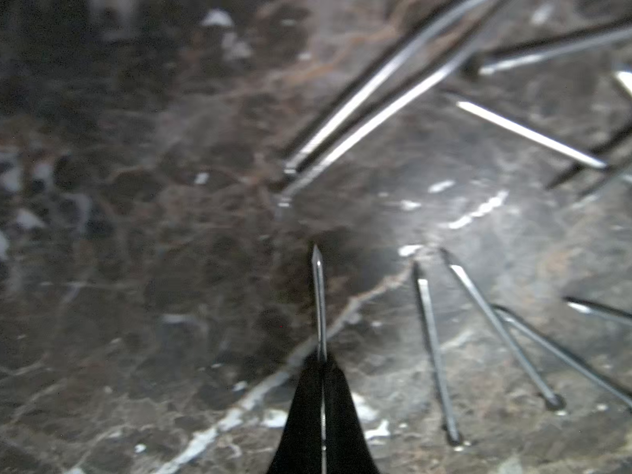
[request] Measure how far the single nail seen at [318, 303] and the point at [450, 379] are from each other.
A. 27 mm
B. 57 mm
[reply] B. 57 mm
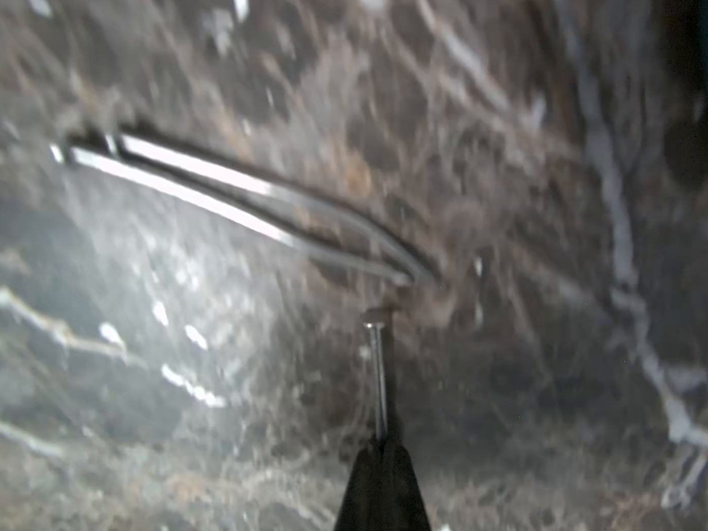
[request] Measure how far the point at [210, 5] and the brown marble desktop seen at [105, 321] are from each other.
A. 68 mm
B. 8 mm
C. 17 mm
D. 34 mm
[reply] A. 68 mm
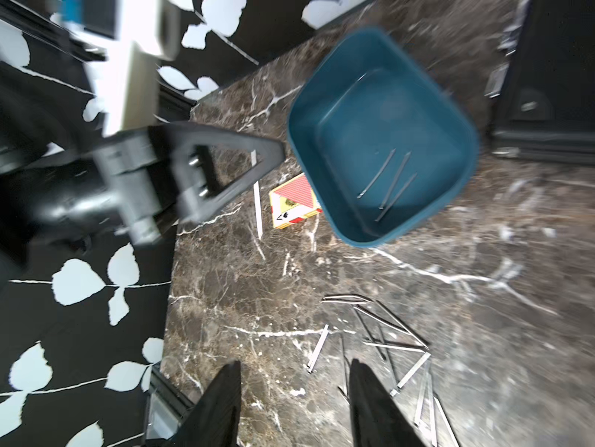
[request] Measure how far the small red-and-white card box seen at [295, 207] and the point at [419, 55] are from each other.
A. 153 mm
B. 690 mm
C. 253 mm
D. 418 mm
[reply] C. 253 mm
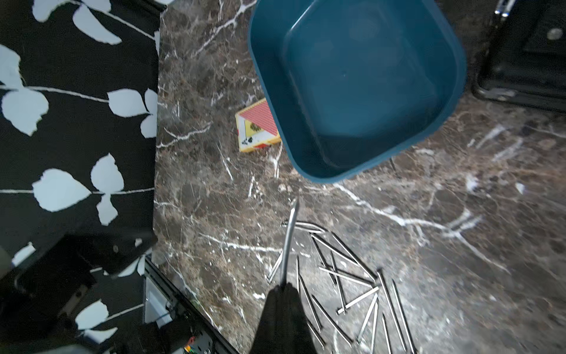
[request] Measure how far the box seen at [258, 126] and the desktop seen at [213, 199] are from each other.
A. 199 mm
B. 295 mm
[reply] A. 199 mm
